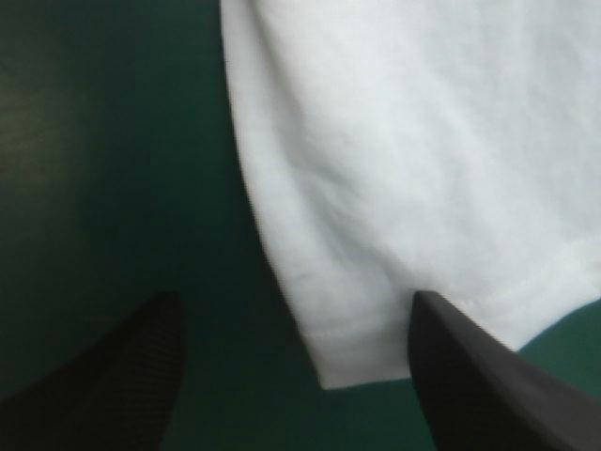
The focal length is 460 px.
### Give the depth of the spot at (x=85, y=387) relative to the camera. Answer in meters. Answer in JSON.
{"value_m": 0.075}

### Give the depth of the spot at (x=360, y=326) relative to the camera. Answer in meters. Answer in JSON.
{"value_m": 0.125}

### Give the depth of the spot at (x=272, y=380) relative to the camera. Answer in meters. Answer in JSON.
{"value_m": 0.143}

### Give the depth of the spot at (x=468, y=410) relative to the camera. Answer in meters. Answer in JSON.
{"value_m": 0.085}

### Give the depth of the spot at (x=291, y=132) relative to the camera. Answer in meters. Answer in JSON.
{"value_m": 0.111}

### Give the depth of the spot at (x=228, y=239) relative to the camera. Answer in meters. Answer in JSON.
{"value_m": 0.126}

